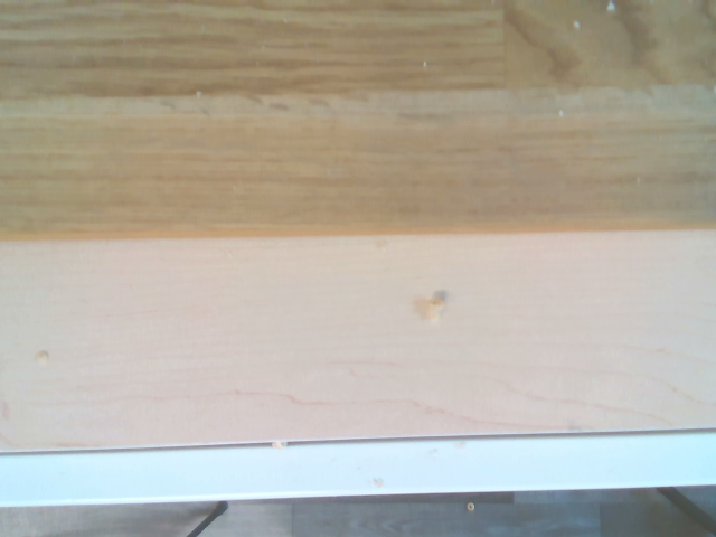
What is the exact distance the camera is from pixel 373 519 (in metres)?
0.925

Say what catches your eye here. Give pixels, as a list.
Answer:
- stray crumb [431,308]

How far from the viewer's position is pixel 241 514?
930mm

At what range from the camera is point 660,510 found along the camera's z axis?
3.021ft
